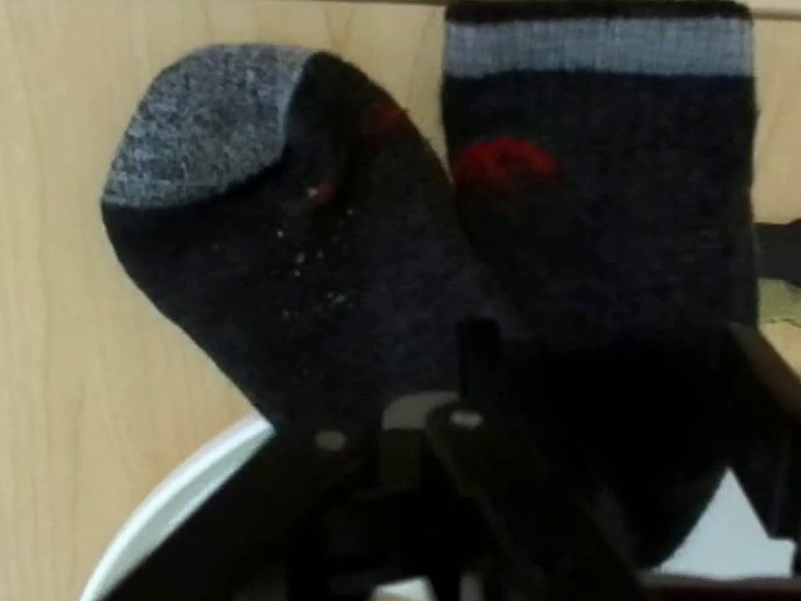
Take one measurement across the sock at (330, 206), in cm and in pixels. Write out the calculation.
Actual span: about 7.2 cm
Endpoints: (194, 342), (413, 125)
Apparent span = sqrt((413 - 194)^2 + (342 - 125)^2) = 308 px
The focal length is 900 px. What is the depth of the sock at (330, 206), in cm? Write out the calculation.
Depth = focal length * actual span / apparent span = 900 * 7.2 / 308 = 21.0 cm
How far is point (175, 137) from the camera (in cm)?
19.9
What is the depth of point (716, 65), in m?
0.207
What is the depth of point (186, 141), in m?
0.199
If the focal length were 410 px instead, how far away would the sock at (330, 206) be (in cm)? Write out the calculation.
Depth = focal length * actual span / apparent span = 410 * 7.2 / 308 = 9.6 cm
